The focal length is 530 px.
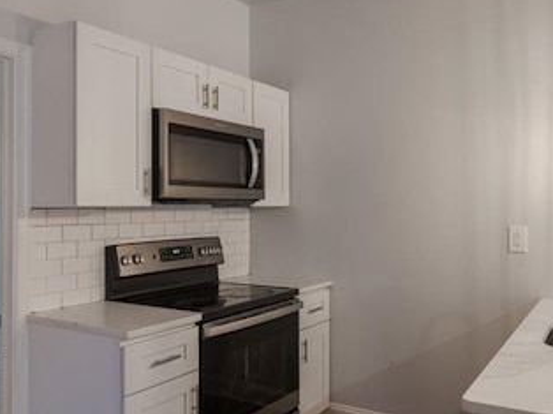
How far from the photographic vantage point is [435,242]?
9.39 ft

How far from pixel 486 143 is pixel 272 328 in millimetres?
1463

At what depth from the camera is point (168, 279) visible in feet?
9.46

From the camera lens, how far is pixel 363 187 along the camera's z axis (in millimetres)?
3125

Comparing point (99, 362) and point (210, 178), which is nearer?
point (99, 362)

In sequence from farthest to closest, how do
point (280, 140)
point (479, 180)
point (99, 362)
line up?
point (280, 140) → point (479, 180) → point (99, 362)

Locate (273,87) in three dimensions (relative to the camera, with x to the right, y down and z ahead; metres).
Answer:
(0.00, -0.76, 3.42)

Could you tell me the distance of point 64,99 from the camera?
2240mm

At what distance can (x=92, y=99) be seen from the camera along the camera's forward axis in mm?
2248

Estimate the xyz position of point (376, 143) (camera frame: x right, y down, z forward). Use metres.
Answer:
(0.59, -0.37, 3.09)

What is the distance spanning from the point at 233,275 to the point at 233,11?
1.70 metres

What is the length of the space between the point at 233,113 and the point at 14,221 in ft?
3.99

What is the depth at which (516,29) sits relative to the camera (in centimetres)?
262

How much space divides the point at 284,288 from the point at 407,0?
176 cm

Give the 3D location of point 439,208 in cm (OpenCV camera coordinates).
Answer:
(90, 1, 285)

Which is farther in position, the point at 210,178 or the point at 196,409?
the point at 210,178

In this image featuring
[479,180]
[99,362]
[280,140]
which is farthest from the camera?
[280,140]

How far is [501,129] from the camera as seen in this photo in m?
2.65

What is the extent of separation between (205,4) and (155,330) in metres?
2.06

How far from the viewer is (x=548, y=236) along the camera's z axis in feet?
8.25

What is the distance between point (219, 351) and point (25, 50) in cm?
152

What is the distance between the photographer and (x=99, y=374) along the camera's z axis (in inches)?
81.5

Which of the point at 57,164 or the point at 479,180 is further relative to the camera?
the point at 479,180
